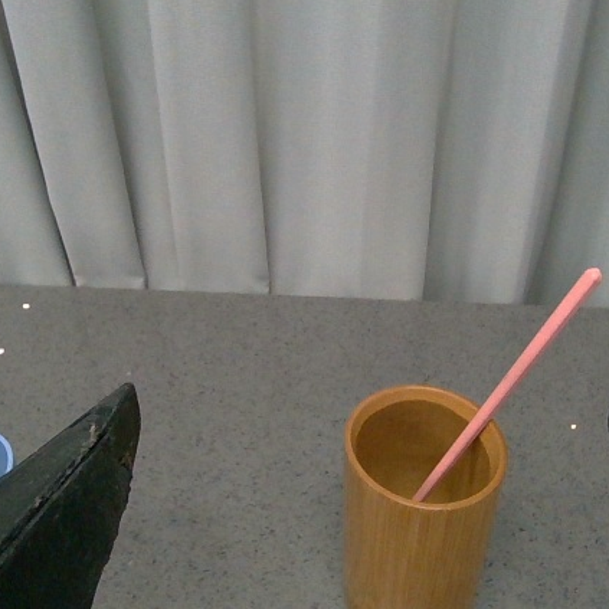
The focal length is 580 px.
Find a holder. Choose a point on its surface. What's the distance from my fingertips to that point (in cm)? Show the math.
Where the fingertips would meet: at (361, 399), depth ≈ 10.0 cm
Holder: at (425, 552), depth ≈ 27.2 cm
Forward = object depth - fingertip depth = 27.2 - 10.0 = 17.2 cm
Right of the fingertips ≈ 4.4 cm
Down from the fingertips ≈ 11.2 cm
Total distance = √(forward² + right² + down²) = √(17.2² + 4.4² + 11.2²) = 21.0 cm
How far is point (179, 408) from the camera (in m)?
0.487
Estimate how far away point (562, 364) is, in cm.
53.6
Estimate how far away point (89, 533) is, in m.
0.082
